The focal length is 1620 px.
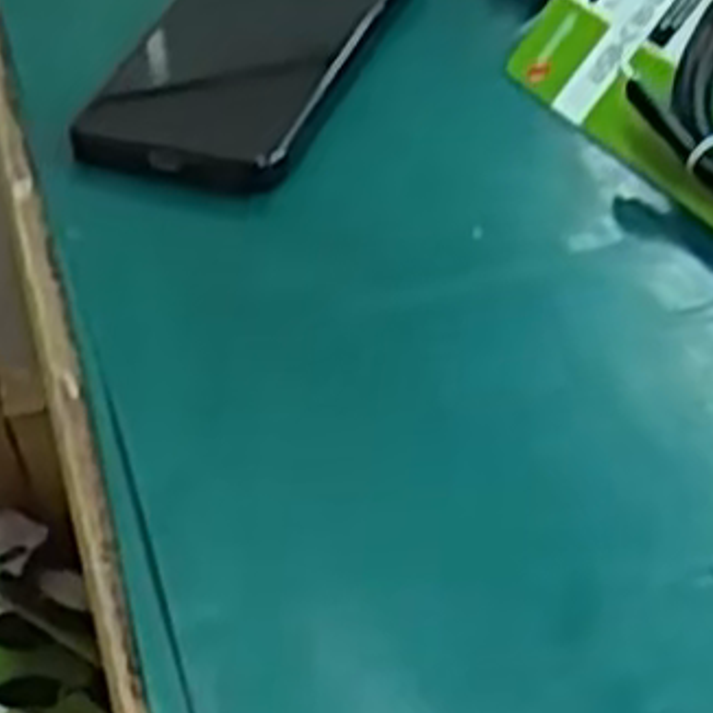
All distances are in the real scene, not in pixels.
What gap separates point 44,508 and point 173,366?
0.64 m

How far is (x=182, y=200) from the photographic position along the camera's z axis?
0.54 metres

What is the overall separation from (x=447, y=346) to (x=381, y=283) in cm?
3.6

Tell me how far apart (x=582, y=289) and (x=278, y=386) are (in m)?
0.10

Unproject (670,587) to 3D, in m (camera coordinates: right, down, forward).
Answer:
(0.077, 0.056, 0.393)

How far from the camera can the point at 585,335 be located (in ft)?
1.53

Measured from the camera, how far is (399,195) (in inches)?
20.58

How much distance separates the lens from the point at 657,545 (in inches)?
15.81

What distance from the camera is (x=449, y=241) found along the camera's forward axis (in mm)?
502

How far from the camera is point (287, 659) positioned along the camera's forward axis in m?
0.39

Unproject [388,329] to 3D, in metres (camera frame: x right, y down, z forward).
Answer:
(0.009, -0.008, 0.477)

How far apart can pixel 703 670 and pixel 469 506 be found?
0.07 meters

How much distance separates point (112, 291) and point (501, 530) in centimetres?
16.3

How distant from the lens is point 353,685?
0.38 metres

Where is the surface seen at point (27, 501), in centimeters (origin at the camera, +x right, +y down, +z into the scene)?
(-22.0, 9.7, 108.3)

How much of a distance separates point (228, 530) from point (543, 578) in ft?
0.27

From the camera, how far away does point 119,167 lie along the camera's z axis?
54.7cm

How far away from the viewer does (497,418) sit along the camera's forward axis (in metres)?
0.44
